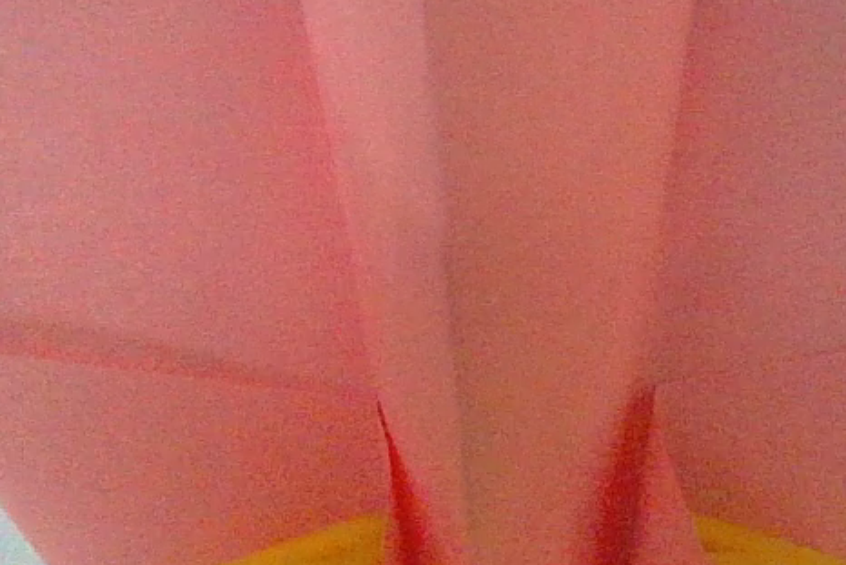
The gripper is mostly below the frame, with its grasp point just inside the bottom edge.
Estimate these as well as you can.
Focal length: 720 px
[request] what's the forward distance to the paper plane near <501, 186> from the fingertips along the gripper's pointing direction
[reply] 7 millimeters
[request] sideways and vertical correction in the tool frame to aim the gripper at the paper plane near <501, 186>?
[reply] left 2 millimeters, up 47 millimeters
